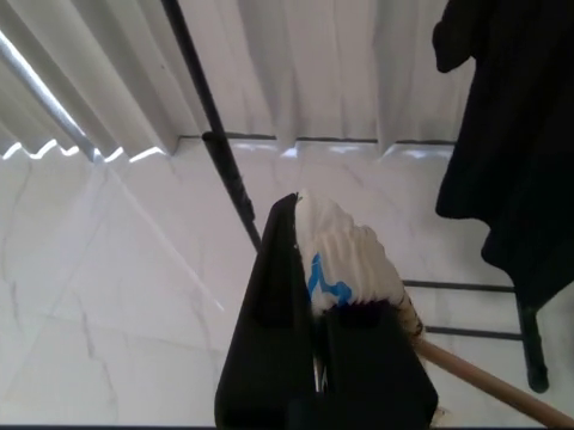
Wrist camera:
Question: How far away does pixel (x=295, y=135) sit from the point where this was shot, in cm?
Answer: Roughly 160.5 cm from the viewpoint.

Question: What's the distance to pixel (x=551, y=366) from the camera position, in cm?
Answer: 105.3 cm or so.

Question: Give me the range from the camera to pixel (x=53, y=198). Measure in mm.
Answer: Somewhere near 1677 mm.

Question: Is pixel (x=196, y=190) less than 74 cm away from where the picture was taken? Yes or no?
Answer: No.

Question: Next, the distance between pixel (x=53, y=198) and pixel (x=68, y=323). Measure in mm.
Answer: About 634 mm apart.

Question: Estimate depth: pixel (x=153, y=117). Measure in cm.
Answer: It's about 157.5 cm away.

